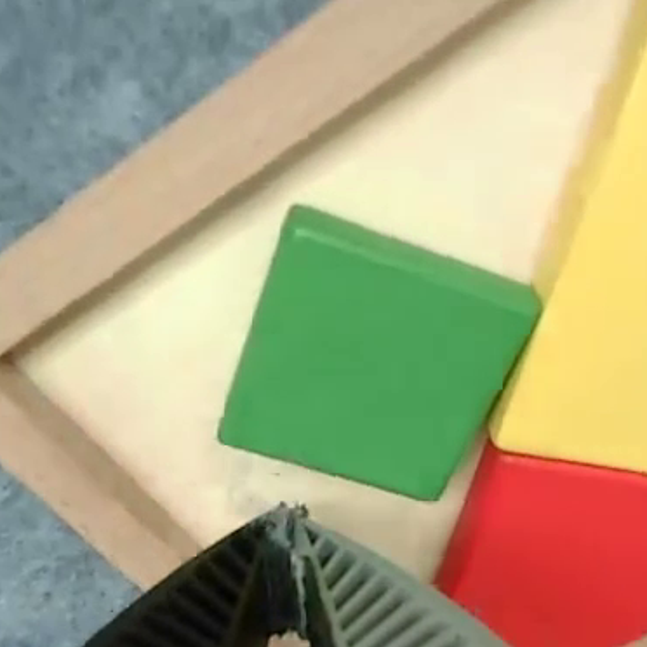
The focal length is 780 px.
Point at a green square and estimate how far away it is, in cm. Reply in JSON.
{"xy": [383, 346], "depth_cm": 10.6}
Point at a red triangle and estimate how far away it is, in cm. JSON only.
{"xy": [576, 557], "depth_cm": 12.7}
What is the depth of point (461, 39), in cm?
8.9
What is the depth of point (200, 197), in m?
0.096
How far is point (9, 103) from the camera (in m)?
0.099
